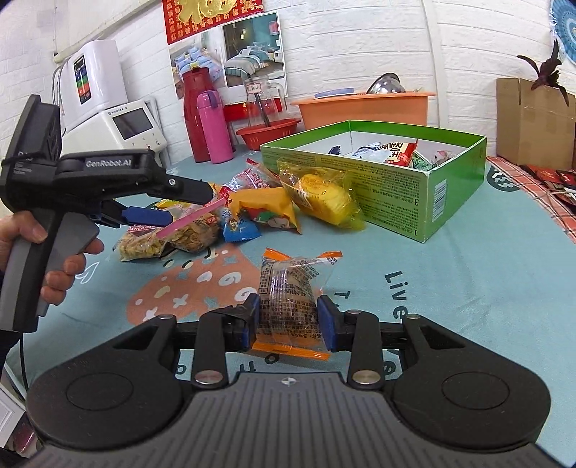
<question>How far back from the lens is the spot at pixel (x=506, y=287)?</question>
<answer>I'd say 155 millimetres.</answer>
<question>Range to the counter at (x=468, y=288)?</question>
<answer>Depth: 168 millimetres.</answer>
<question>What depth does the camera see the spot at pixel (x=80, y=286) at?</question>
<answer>About 270 millimetres from the camera.</answer>
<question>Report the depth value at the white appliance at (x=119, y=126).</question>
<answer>The depth is 695 millimetres.</answer>
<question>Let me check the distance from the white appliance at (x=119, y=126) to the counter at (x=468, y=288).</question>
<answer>Around 952 millimetres.</answer>
